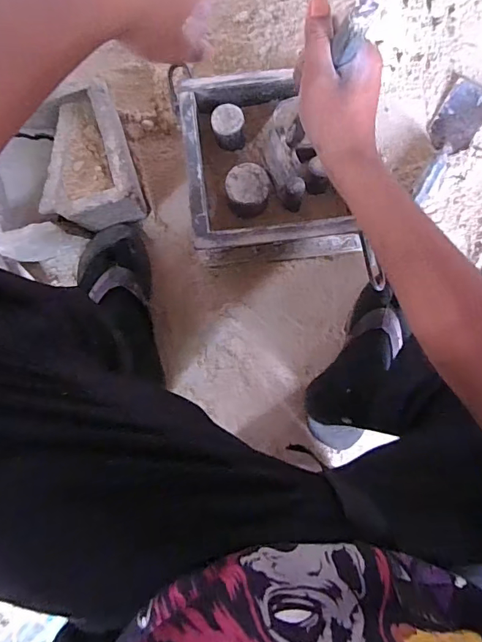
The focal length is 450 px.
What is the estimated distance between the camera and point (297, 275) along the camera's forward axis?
2.235ft

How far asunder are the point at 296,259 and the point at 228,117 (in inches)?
9.02

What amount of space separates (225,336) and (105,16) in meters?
0.49

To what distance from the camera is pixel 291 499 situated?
363 millimetres

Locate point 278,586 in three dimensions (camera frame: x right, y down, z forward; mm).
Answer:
(23, 155, 286)

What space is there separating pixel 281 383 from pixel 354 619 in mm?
410

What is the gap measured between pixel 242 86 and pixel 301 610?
1.860 ft

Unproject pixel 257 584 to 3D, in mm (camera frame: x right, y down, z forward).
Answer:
(10, 151, 281)

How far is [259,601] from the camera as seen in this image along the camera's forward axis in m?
0.27

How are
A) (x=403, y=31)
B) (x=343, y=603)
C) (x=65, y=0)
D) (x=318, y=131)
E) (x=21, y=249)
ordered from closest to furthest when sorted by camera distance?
(x=65, y=0), (x=343, y=603), (x=318, y=131), (x=21, y=249), (x=403, y=31)

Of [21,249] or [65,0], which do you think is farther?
[21,249]

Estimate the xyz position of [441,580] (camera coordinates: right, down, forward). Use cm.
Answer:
(13.0, 16.4, 30.7)

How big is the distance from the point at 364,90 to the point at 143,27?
0.17 m

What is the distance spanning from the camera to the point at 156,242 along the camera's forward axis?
683 mm

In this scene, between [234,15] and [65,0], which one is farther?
[234,15]

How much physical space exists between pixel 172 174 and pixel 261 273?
0.22 m

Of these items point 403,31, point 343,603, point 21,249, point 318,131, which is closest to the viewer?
point 343,603

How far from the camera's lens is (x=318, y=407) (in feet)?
2.04

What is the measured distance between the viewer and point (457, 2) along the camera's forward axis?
2.243 ft

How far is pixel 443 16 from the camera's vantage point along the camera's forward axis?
0.68 metres

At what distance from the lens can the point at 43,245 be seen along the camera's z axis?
2.043 feet

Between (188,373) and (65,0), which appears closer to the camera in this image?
(65,0)

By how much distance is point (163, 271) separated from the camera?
683mm
